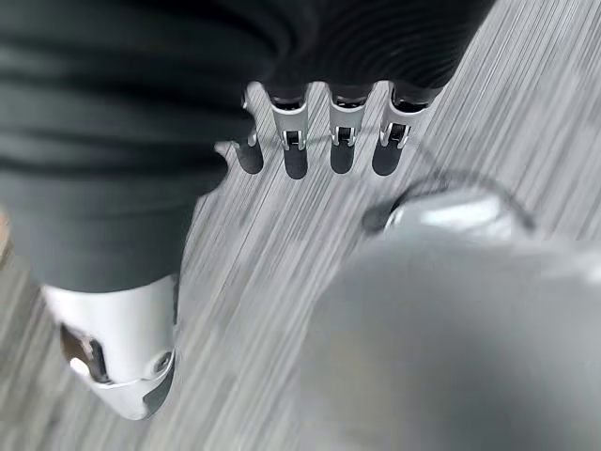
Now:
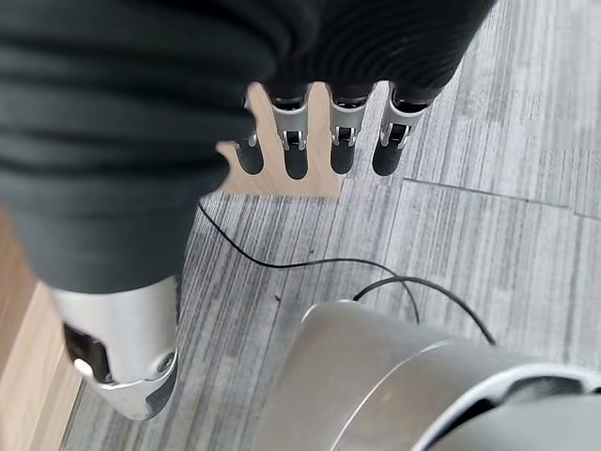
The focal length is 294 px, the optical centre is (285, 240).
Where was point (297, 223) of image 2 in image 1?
hidden
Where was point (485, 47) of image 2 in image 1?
hidden
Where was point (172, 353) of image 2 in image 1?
on the gripper
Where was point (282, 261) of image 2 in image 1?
hidden
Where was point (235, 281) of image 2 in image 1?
hidden
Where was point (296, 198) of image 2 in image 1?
hidden
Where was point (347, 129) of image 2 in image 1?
on the gripper
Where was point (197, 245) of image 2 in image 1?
hidden
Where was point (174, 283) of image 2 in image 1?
on the gripper
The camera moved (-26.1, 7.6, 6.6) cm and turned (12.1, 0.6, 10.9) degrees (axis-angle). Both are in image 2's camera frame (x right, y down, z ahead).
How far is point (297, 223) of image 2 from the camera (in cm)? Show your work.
Match in image 1: hidden, so can't triangulate
Depth: about 59.3 cm
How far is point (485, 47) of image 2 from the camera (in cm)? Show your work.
Match in image 1: hidden, so can't triangulate
Depth: about 61.9 cm
